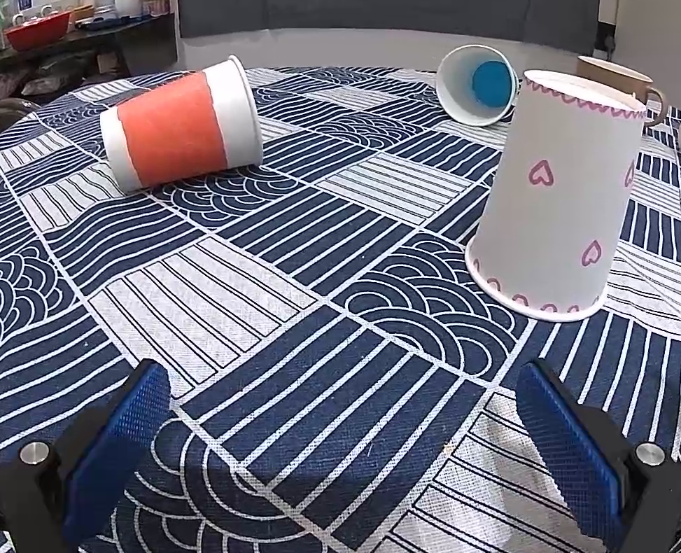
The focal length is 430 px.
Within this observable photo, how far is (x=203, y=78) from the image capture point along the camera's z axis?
0.224 metres

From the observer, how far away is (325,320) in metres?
0.166

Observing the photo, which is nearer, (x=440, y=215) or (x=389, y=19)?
(x=440, y=215)

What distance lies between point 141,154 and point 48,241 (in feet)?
0.241

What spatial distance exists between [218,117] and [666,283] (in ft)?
0.872

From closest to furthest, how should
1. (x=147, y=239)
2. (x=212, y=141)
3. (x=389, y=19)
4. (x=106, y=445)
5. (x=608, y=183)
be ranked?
(x=106, y=445)
(x=608, y=183)
(x=147, y=239)
(x=212, y=141)
(x=389, y=19)

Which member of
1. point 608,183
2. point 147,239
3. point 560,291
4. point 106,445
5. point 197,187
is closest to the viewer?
point 106,445

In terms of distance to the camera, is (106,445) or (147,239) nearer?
(106,445)

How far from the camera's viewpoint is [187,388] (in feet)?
0.450

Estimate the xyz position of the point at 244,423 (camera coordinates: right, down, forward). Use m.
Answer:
(-0.030, 0.046, 0.128)

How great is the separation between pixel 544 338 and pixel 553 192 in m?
0.058

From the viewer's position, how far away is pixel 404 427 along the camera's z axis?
0.128m

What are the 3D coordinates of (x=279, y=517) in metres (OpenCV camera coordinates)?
(-0.016, 0.066, 0.104)

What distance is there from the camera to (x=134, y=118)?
21.4cm

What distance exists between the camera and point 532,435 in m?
0.104

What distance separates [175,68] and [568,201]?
1120 millimetres

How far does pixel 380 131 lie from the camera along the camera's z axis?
1.103 feet

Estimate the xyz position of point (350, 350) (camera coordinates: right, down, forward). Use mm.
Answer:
(4, 27, 155)

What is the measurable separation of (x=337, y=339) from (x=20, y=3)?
127.4 cm

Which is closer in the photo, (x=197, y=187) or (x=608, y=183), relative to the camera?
(x=608, y=183)

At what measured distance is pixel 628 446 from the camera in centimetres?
7.0

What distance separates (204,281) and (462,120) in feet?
0.955

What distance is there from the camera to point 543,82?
0.440 feet
